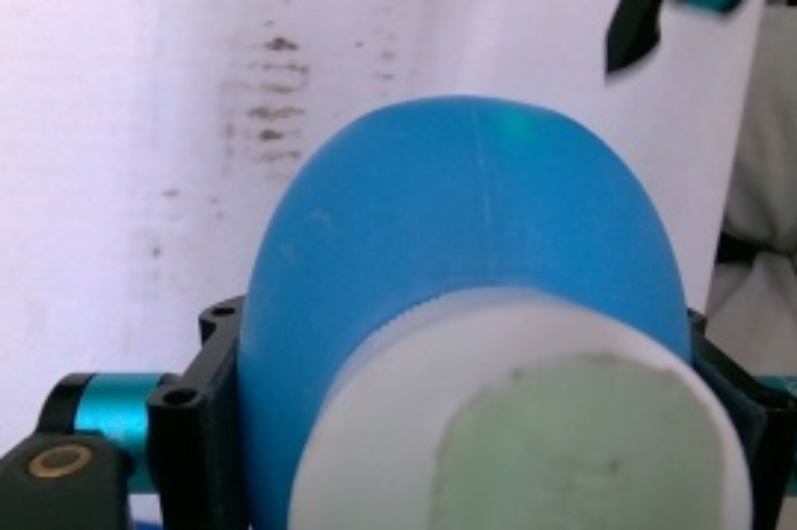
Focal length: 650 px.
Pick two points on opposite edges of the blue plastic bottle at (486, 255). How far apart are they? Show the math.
True size ≈ 6.2 cm
Edges: (238, 366), (641, 186)
Size in pixels = √((641 − 238)² + (366 − 186)²) = 441 px
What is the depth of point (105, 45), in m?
0.328
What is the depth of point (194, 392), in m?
0.083
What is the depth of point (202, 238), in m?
0.341
